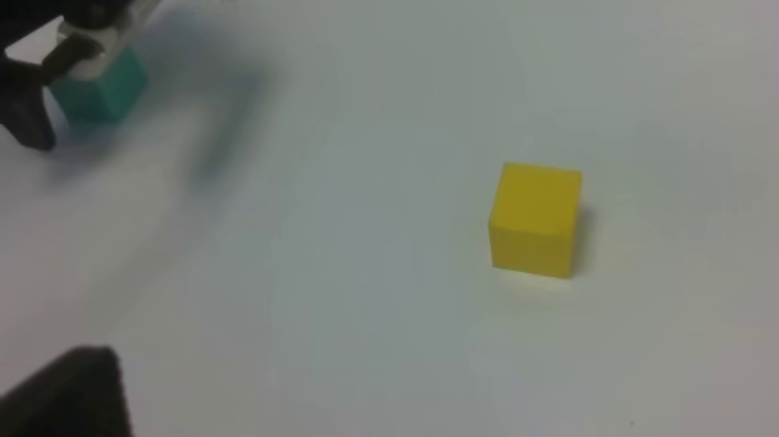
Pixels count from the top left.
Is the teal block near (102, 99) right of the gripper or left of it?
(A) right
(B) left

B

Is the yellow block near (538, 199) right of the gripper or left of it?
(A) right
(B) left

A

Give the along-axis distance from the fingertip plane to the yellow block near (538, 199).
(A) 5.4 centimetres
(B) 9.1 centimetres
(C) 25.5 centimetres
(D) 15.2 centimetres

C

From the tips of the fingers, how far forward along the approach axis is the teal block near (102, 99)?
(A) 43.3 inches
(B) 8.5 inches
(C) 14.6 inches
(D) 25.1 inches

C

